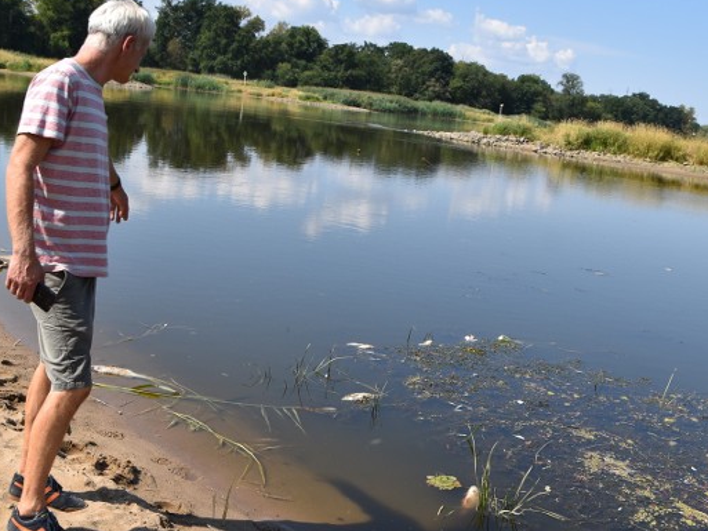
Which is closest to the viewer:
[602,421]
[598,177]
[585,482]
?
[585,482]

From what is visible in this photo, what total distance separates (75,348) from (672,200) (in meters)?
23.6

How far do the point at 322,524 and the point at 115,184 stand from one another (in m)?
2.16

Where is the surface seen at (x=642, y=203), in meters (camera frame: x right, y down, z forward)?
(8.15, -1.75, 22.35)

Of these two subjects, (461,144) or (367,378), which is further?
(461,144)

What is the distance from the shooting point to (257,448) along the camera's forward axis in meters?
5.28

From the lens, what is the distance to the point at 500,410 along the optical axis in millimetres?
6236

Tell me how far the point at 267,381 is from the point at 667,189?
2480cm

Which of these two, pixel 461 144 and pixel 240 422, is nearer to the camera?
pixel 240 422

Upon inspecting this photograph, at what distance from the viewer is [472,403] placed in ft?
20.7

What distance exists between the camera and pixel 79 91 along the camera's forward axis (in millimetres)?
3353

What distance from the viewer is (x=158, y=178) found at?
16810 millimetres

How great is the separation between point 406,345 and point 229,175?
1176 centimetres

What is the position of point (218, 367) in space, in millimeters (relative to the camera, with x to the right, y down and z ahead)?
(-1094, 830, 6527)

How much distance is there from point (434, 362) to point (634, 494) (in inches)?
93.5

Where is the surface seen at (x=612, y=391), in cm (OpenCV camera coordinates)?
(227, 110, 693)

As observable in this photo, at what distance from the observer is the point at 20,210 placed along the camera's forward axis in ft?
10.6

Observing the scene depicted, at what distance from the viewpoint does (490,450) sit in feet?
17.4

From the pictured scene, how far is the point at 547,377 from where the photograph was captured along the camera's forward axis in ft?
23.2

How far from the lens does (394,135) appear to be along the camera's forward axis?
43148 millimetres

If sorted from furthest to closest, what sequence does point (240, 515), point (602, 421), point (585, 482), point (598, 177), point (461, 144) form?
point (461, 144) → point (598, 177) → point (602, 421) → point (585, 482) → point (240, 515)

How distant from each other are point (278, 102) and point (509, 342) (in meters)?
67.7

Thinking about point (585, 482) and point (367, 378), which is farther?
point (367, 378)
